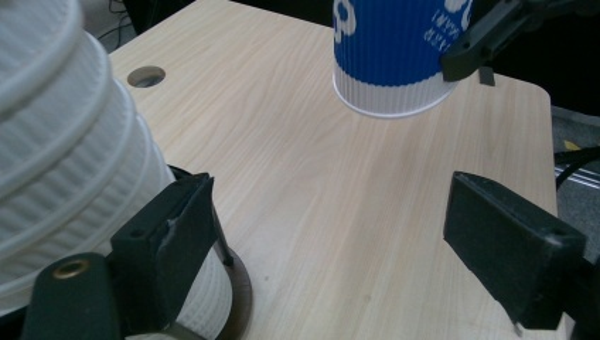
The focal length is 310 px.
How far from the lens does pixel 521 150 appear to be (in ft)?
1.208

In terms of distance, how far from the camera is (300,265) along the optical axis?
267 mm

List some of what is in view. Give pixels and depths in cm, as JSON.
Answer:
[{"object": "cup", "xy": [396, 58], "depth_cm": 14.8}]

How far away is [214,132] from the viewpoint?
1.177 ft

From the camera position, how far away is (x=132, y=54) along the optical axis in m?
0.447

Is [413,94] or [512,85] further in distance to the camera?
[512,85]

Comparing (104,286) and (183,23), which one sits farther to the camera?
(183,23)

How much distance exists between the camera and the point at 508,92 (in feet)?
1.443

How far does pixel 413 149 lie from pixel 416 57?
22.7cm

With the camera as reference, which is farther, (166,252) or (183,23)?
(183,23)

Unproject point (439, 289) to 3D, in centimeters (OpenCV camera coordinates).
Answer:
(11.8, 10.1, 25.9)

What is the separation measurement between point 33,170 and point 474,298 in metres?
0.298

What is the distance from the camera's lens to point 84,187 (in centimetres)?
7.7

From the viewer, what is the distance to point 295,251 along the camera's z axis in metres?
0.274

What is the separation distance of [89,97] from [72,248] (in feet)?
0.140

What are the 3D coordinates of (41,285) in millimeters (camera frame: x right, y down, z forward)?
(-47, 21, 55)

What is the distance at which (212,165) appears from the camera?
0.329 meters

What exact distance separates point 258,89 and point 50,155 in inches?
14.05
